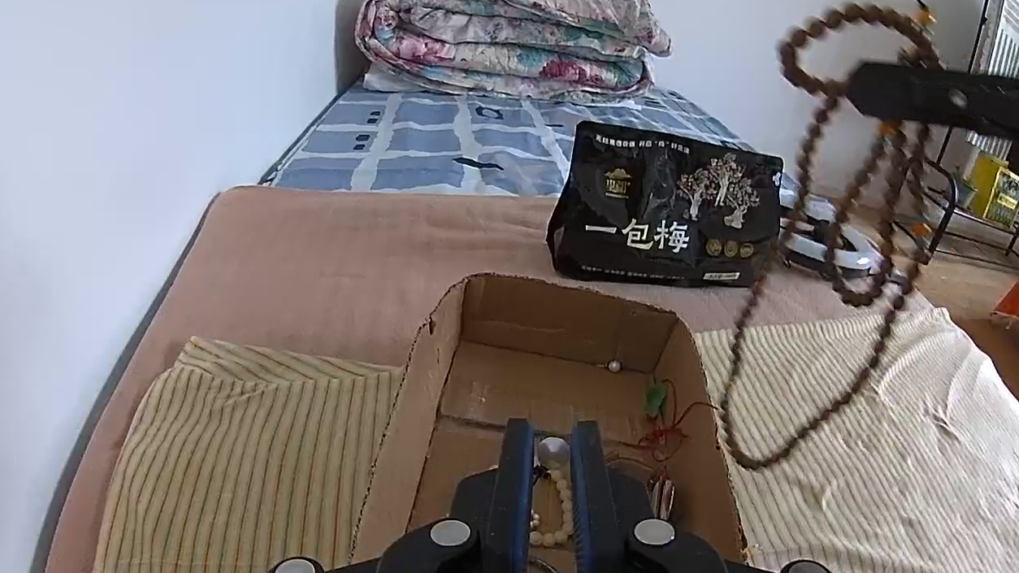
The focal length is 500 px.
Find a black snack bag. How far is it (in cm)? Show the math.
Position in the image: (652, 207)
Endpoints: (656, 282), (676, 135)
Apparent span = √((676 - 656)² + (282 - 135)²) = 148 px
True span ≈ 14.9 cm
Depth = focal length × true span / apparent span = 500 × 14.9 / 148 = 50.3 cm
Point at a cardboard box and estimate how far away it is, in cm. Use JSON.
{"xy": [503, 347], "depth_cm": 38.0}
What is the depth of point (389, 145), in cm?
76.2
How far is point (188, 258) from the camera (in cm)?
40.3
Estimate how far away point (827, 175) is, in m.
1.944
